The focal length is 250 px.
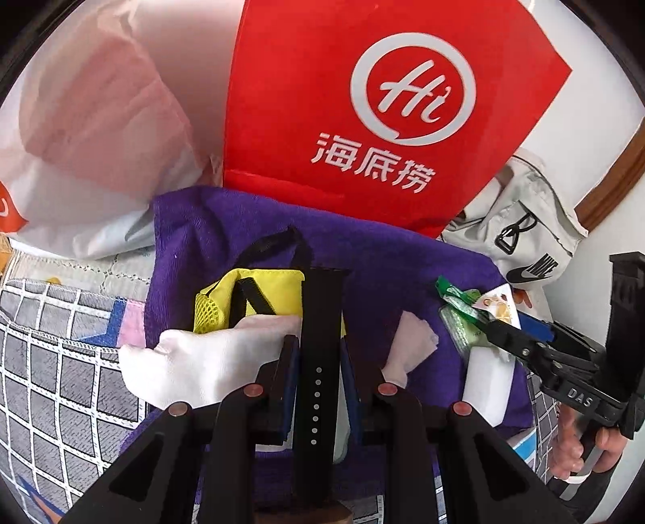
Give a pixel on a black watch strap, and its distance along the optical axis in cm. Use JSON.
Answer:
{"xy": [318, 362], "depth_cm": 11.1}

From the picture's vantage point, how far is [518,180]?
185mm

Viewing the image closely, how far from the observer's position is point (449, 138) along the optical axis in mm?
139

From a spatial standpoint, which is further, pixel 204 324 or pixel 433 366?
pixel 433 366

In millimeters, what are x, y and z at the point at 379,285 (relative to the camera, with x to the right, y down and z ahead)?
(55, 5, 220)

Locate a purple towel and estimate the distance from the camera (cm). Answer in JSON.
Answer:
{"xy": [383, 274], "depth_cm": 22.6}

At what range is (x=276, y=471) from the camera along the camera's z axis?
11.9 centimetres

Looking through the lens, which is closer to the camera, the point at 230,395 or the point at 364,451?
the point at 230,395

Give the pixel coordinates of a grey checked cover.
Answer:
[48, 362]

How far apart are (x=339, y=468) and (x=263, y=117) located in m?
0.239

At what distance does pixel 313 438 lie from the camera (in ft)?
0.297

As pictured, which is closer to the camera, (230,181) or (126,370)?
(126,370)

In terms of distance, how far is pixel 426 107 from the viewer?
12.0 cm

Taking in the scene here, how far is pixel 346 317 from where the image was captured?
19.6 centimetres

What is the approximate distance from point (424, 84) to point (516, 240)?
0.754 feet

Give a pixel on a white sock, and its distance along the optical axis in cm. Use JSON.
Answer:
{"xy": [193, 362], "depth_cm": 9.3}

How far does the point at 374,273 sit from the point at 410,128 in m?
0.131

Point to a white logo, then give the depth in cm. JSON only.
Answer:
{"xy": [363, 113], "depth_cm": 12.9}

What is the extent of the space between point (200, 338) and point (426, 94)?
0.186m

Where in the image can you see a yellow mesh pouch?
(250, 298)

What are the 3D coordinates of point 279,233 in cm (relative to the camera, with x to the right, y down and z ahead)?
(-3.1, -3.7, 19.1)

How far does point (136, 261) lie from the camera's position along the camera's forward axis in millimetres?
162

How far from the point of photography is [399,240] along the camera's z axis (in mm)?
220
